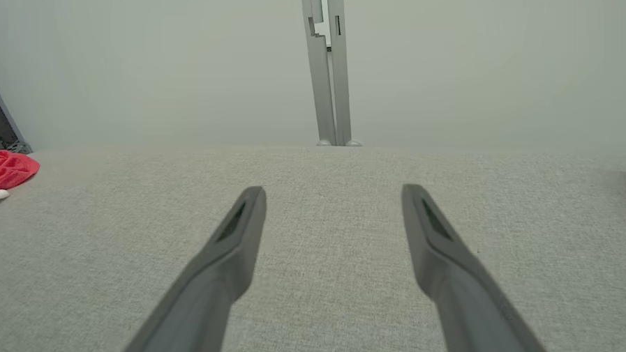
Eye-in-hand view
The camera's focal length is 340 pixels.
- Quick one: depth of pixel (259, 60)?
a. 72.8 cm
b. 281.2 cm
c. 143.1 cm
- a
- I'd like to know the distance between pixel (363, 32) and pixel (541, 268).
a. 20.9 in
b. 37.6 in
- a
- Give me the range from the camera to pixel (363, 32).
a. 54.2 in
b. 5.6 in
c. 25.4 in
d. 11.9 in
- c
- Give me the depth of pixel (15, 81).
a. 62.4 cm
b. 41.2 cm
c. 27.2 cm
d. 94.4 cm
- d
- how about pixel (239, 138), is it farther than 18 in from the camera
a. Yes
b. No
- a
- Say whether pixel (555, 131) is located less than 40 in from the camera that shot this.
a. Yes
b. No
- a
